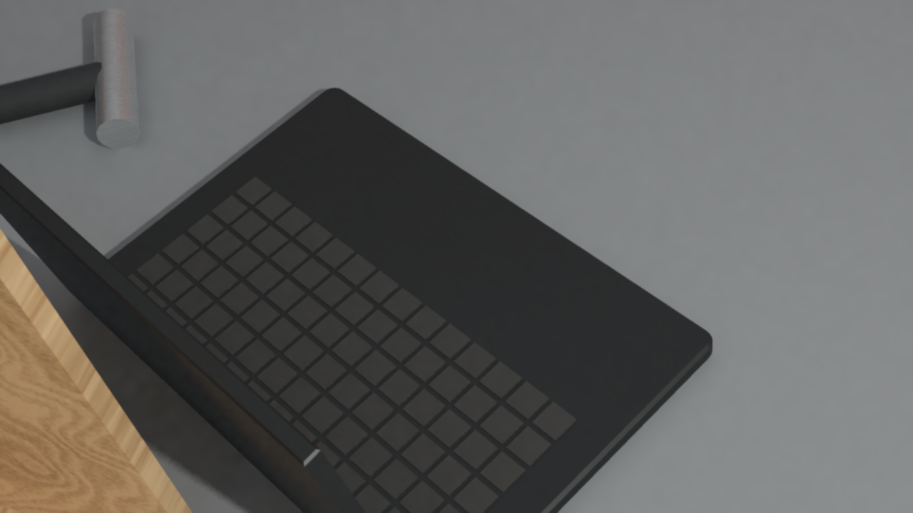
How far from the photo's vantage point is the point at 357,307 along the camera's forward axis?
713mm

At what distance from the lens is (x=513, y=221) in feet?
2.413

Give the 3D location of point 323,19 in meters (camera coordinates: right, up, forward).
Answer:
(-0.091, 0.163, 0.885)

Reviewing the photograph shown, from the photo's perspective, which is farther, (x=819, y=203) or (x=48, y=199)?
(x=48, y=199)

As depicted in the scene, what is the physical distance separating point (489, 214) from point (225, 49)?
10.01 inches

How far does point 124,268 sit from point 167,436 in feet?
0.381

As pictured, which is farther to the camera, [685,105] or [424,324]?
[685,105]

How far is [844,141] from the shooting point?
75.2 centimetres

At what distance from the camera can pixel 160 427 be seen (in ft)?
2.292

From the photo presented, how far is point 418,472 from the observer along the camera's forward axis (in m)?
0.646

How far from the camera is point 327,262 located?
2.413 feet

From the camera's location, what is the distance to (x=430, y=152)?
0.778 meters

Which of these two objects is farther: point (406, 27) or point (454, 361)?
point (406, 27)

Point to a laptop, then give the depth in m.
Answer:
[380,323], 0.704 m

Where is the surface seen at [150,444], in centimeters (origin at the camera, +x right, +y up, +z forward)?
(-16.5, -10.1, 69.3)

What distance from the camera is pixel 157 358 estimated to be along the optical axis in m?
0.599

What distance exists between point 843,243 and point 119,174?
44.5 centimetres

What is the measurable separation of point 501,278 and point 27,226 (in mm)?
252
